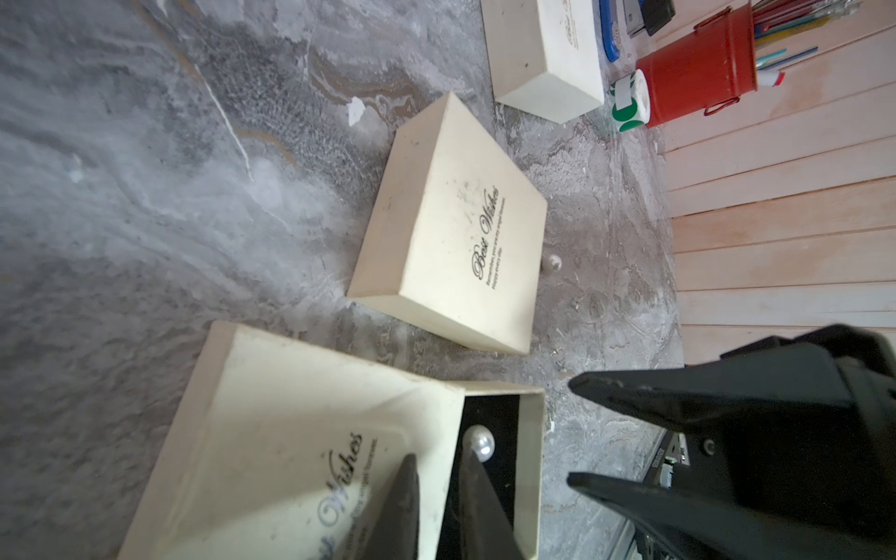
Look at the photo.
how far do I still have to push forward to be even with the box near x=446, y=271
4 centimeters.

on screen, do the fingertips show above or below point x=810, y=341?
Below.

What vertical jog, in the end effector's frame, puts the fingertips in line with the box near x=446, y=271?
Up by 4 centimeters.

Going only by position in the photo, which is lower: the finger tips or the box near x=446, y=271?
The finger tips.

